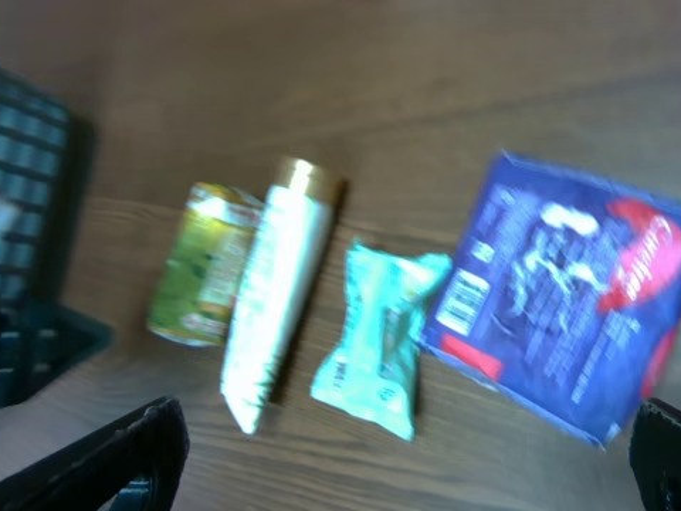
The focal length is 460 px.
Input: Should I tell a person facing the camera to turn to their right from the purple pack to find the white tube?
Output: yes
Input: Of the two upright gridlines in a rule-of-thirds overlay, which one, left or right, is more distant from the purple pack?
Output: left
